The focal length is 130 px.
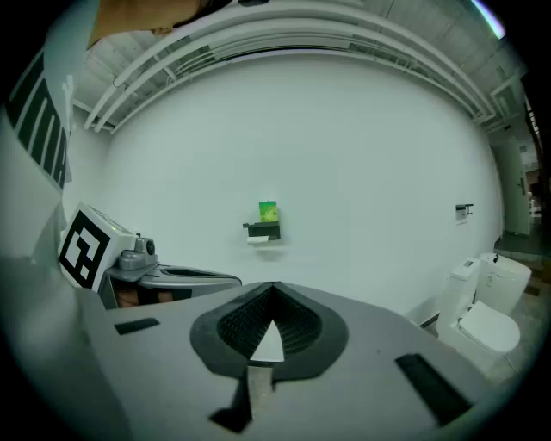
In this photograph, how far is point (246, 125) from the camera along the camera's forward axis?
61.9 centimetres

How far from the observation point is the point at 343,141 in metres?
0.575

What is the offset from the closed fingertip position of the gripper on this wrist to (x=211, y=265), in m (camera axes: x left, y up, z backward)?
(0.316, -0.191, -0.502)

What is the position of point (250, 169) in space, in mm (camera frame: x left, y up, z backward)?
(118, 239, -605)

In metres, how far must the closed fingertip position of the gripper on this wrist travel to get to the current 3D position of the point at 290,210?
0.490

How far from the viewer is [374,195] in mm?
551

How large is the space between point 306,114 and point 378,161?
465 millimetres

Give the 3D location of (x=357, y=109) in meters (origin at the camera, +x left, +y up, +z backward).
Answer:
(-0.514, 0.670, -0.577)

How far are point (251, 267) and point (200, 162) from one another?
626 millimetres

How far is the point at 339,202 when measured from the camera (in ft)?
1.853

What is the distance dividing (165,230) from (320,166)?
0.930m

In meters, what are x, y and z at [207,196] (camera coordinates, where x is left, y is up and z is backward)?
(0.340, 0.110, -0.619)

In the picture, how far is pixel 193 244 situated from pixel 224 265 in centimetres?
20.8

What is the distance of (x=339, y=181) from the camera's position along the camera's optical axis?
0.568 metres

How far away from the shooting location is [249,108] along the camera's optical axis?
626mm

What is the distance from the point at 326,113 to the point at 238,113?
20.03 inches

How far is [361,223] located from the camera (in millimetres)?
553

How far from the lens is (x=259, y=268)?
58.8 centimetres

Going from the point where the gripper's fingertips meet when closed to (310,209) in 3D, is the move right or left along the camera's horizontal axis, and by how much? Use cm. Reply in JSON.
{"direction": "right", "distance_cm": 17.1}

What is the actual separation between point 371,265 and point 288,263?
42.2 cm

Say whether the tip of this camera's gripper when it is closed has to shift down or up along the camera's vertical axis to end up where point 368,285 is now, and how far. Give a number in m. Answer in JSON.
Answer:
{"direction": "down", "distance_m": 0.292}

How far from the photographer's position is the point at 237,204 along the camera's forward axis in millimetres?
604
